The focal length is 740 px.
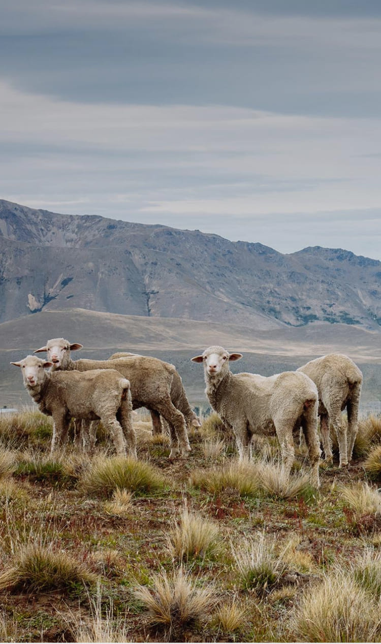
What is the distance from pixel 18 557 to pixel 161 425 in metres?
9.52

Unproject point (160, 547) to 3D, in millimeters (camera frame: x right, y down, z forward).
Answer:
(-319, 2420, 7887)

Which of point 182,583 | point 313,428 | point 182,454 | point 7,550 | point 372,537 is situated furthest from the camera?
point 182,454

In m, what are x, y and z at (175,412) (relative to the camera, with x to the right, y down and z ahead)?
(-0.29, 1.69, 13.70)

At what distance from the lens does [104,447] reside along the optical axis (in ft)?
45.8

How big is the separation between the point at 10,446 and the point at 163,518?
6.25 meters

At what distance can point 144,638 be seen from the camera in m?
5.85

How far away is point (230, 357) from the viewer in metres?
13.6

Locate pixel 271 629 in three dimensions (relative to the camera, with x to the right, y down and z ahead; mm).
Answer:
(643, 2454, 5879)

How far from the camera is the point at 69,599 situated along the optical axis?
21.0ft

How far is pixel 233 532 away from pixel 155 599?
8.45ft

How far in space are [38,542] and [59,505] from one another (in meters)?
1.79

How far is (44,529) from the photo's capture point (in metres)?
8.02

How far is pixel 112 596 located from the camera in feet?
21.1

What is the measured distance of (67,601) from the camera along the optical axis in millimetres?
6355

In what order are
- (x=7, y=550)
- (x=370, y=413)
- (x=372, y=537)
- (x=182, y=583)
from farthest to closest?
(x=370, y=413), (x=372, y=537), (x=7, y=550), (x=182, y=583)

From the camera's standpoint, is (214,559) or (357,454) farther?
(357,454)

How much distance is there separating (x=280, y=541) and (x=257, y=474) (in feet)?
8.87

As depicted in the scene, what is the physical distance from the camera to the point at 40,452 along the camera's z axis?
1332 cm

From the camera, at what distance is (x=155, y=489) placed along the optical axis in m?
10.5

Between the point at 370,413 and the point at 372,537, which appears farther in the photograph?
the point at 370,413

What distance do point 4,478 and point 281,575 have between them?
4925 mm

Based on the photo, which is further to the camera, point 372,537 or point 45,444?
point 45,444
